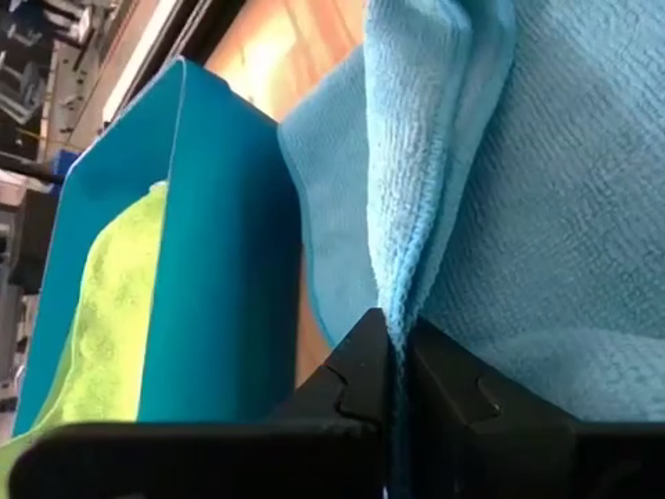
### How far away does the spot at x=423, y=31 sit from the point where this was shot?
It's 12.8 cm away.

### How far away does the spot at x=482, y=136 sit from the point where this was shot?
It's 12.6 cm away.

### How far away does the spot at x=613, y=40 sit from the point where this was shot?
It's 11.0 cm away.

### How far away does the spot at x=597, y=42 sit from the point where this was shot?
It's 11.2 cm away.

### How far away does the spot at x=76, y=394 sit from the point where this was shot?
It's 26.1 cm away.

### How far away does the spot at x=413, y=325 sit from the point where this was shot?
It's 9.3 cm away.

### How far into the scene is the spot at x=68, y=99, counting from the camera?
The camera is 344.7 cm from the spot at x=68, y=99.

